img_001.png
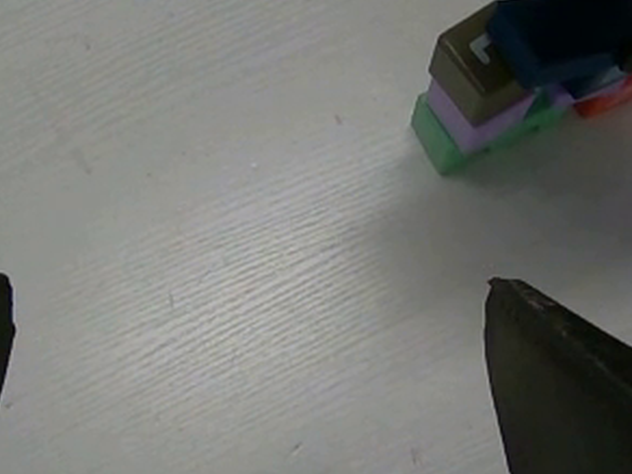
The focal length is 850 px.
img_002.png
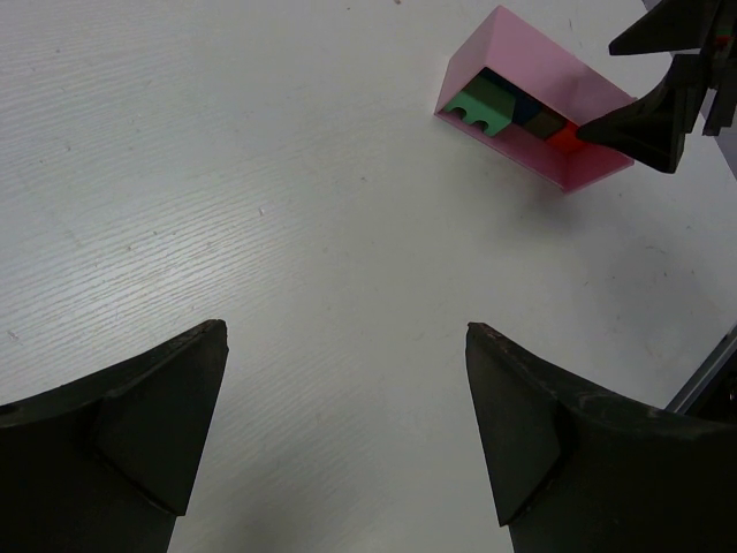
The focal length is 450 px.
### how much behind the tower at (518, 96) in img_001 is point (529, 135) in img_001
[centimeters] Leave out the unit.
6.9

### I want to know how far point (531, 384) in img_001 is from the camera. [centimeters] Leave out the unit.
12.6

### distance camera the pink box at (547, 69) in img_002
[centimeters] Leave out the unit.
37.4

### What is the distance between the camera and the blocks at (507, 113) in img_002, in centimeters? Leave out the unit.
40.0

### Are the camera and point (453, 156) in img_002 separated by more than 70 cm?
No.

